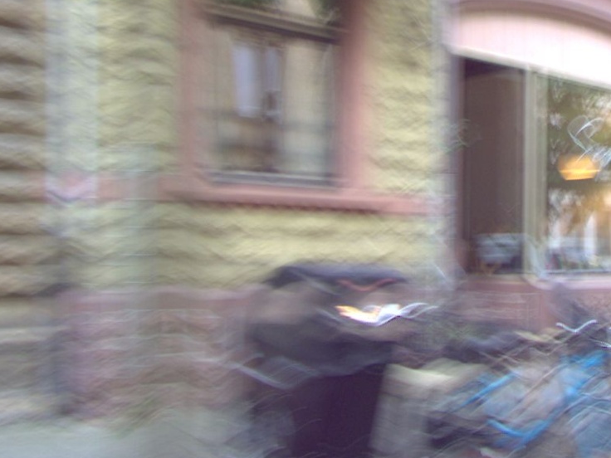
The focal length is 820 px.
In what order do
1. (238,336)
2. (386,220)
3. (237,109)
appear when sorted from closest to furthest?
1. (238,336)
2. (386,220)
3. (237,109)

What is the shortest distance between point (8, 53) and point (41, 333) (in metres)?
1.88

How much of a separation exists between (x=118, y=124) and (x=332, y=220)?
2.00m

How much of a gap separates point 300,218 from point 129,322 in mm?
1723

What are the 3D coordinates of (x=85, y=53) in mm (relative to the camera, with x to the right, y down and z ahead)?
(-1574, -1231, 6445)

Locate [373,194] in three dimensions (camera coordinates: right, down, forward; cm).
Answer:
(65, -31, 765)

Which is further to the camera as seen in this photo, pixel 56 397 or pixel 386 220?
pixel 386 220

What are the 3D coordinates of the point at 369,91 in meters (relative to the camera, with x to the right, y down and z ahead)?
(0.61, -1.23, 7.75)

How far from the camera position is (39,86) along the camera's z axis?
6252 mm

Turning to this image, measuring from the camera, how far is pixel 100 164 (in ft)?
21.1

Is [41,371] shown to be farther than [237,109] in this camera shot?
No

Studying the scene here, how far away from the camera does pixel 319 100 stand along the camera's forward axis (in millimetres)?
8178

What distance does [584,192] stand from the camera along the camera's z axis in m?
12.6

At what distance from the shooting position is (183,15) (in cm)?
298

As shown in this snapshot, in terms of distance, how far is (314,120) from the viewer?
8.15 metres

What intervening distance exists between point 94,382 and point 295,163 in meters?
2.80

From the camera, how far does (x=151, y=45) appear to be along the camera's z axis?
2.89m

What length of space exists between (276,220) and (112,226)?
55.3 inches

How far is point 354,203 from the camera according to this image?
7.57 m

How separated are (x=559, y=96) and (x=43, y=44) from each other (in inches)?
359

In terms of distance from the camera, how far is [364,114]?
7709 mm

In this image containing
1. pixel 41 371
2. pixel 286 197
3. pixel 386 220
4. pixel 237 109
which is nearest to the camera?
pixel 41 371

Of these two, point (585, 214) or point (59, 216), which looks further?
point (585, 214)
